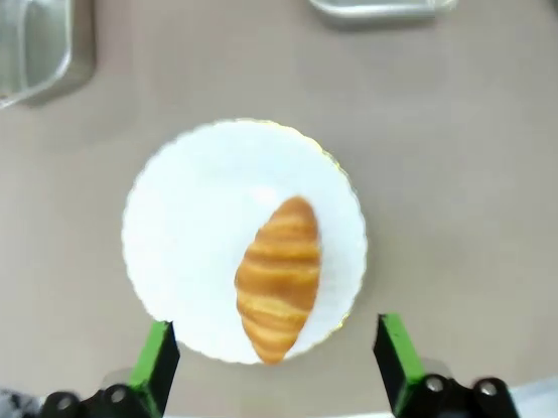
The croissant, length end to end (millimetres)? 120mm.
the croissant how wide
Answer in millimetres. I'd estimate 65mm.
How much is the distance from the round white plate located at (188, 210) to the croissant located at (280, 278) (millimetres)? I'd say 104mm.
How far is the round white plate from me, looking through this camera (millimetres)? Close to 317mm.
